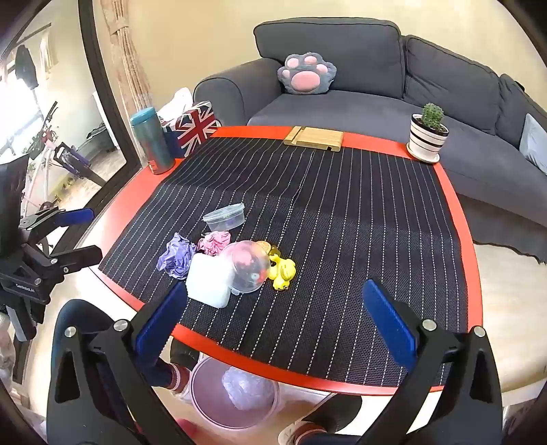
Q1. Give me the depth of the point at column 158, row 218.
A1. 345 millimeters

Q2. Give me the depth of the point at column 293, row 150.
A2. 439 millimeters

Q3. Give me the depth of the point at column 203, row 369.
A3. 404 millimeters

